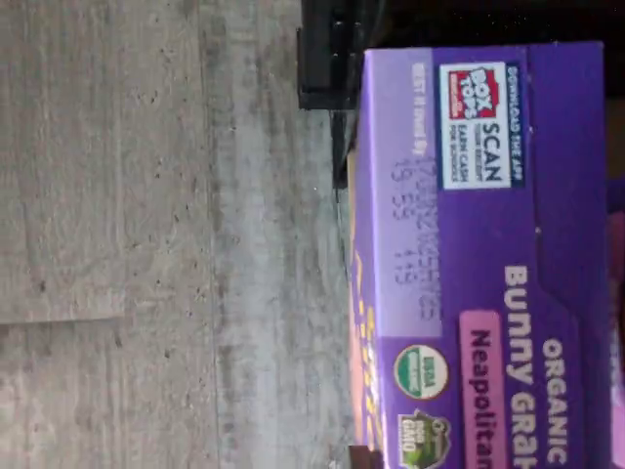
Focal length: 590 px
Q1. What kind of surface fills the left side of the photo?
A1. A grey, wood-look floor

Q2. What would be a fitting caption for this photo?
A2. Purple organic snack box seen sideways

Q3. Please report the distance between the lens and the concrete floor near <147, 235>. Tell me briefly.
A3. Roughly 0.393 m.

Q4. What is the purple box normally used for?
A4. Packaging food

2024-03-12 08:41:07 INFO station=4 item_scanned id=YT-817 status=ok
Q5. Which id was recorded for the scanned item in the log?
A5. The scanned item's id was YT-817.

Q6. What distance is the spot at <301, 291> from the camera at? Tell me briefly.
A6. 0.394 m or so.

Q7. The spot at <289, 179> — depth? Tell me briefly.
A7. That's 0.400 m.

